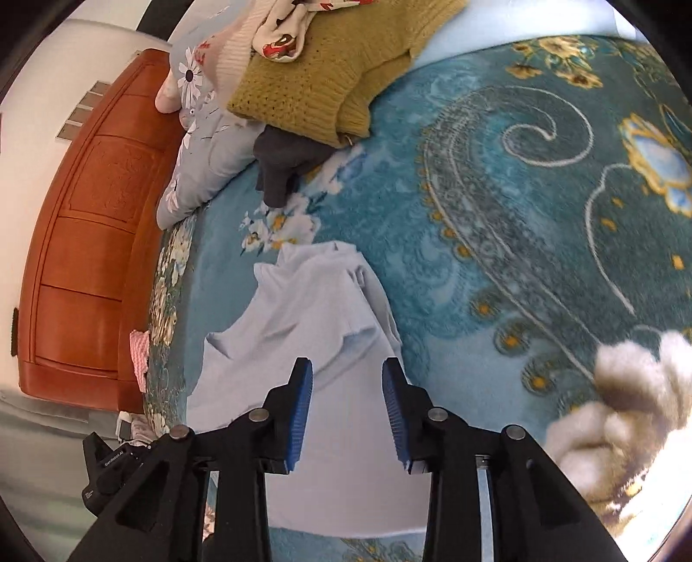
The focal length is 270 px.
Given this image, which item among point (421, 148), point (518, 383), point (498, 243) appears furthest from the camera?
point (421, 148)

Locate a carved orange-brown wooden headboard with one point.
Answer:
(82, 242)

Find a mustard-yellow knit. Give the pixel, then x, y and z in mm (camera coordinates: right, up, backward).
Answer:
(320, 82), at (-22, 192, -180)

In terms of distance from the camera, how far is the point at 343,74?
17.5cm

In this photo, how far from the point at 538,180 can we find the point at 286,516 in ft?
1.181

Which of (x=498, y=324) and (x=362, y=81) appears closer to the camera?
(x=498, y=324)

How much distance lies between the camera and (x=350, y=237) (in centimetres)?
21.7

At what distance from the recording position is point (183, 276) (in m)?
0.547

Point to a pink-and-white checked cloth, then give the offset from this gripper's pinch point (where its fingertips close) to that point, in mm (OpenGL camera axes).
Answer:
(139, 355), offset (-698, -158, -562)

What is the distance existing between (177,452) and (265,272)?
21.5 cm

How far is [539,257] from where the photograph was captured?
118mm

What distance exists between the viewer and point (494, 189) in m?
0.139

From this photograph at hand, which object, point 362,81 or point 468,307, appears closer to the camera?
point 468,307

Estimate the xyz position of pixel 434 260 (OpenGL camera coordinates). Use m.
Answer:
(0.057, 0.024, -0.163)

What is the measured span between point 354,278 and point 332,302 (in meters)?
0.023

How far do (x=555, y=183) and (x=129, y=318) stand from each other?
1107 millimetres

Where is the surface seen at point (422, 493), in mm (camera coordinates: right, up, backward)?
(50, -126, -131)

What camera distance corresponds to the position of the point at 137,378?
0.691 metres

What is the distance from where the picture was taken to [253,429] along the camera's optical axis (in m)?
0.072

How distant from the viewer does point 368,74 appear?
7.59 inches
